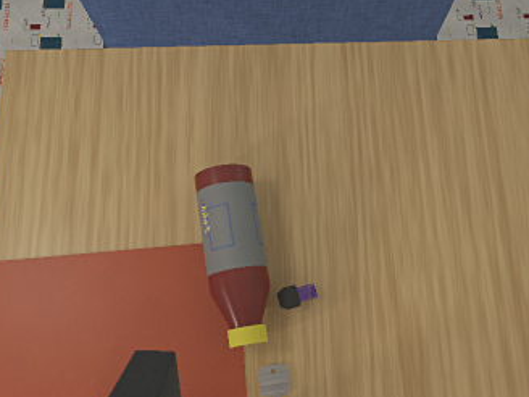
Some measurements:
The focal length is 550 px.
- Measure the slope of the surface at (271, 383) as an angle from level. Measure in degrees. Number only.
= 0
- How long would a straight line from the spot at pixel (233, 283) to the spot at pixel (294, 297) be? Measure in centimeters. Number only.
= 6
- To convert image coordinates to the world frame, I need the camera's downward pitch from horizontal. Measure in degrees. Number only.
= 74
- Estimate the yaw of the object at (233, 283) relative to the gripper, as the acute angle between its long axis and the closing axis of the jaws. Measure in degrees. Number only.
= 78
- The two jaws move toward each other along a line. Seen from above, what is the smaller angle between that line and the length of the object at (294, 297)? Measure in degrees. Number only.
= 18
